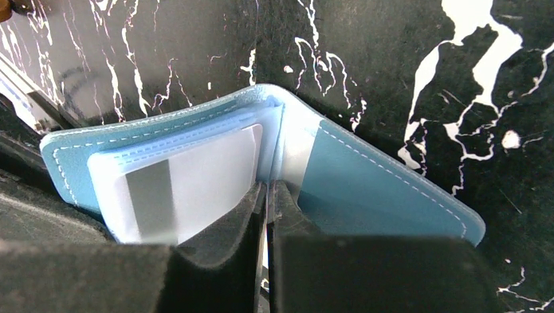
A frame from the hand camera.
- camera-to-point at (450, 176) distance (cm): 9.9
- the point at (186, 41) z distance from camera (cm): 15.8
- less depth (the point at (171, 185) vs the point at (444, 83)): point at (444, 83)
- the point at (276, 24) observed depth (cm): 11.9
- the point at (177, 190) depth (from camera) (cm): 11.5
